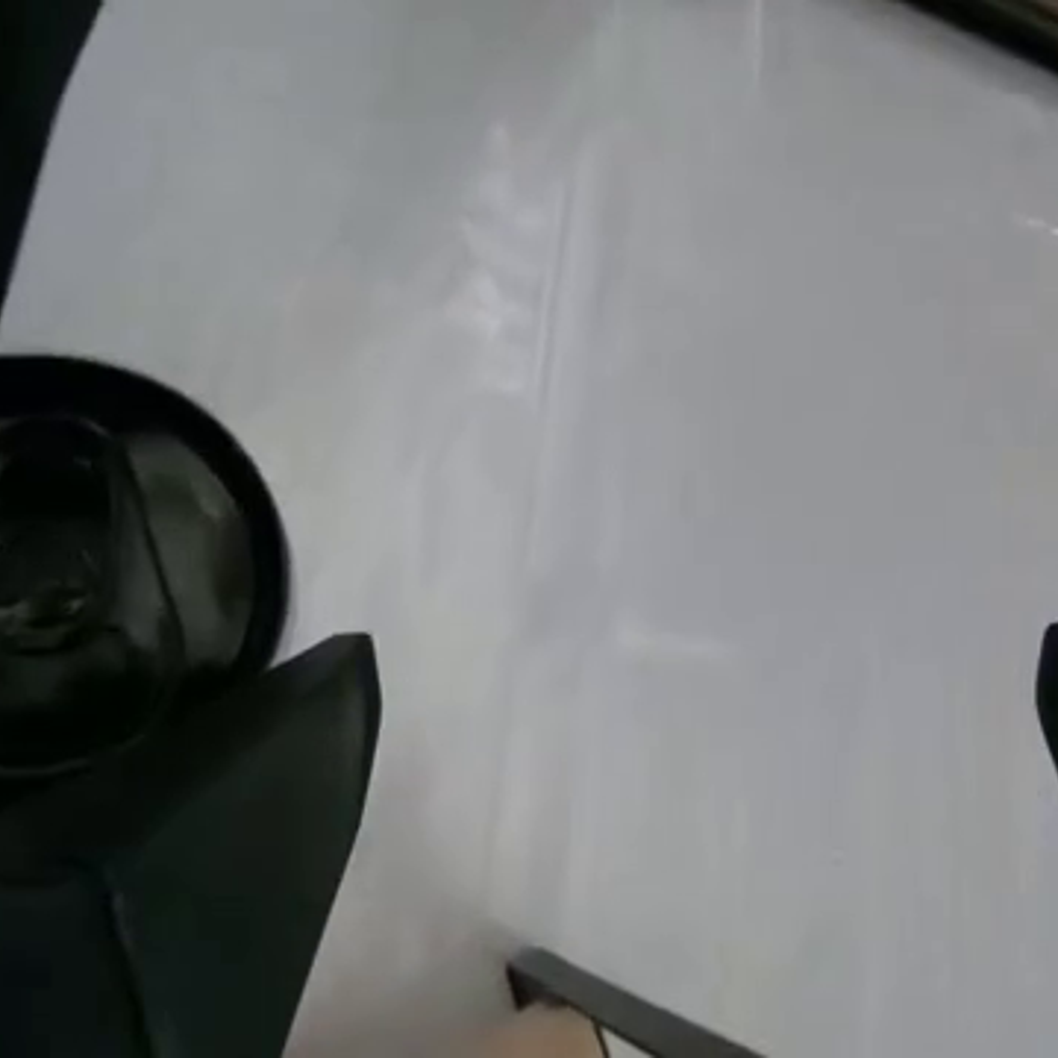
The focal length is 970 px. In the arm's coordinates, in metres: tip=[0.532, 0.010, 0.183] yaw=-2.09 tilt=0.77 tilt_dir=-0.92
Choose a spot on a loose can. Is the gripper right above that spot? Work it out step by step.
Loose can: at (10, 583)
Spot straight below the gripper: (415, 798)
Error right in the picture ≈ -0.074 m
Error up in the picture ≈ 0.010 m
Picture right, in the arm's axes = (cos(yaw), sin(yaw)) = (cos(-2.09), sin(-2.09)) = (-0.496, -0.868)
Picture up, in the arm's axes = (-sin(yaw), cos(yaw)) = (0.868, -0.496)
Move = error right * picture right + error up * picture up = -0.074 * (-0.496, -0.868) + 0.010 * (0.868, -0.496) = (0.045, 0.059) m
New position = tip + move = (0.532, 0.010) + (0.045, 0.059) = (0.577, 0.069) m
Distance to move = sqrt(0.045^2 + 0.059^2) = 0.074 m
Lined up (within 0.02 m)? 0.074 >= 0.02, so no
